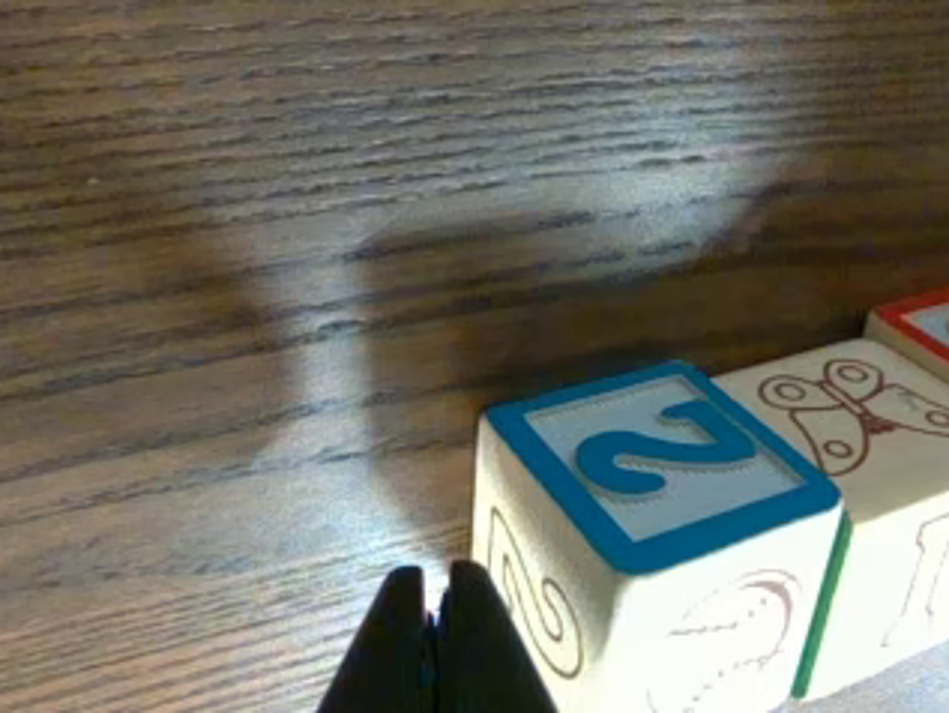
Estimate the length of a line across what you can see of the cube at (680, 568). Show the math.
True size ~ 4.2 cm
Opposite edges: (581, 387), (760, 712)
Size in pixels = sqrt((760 - 581)**2 + (712 - 387)**2) = 371 px
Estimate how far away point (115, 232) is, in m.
0.088
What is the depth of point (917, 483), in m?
0.109
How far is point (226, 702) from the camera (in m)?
0.119
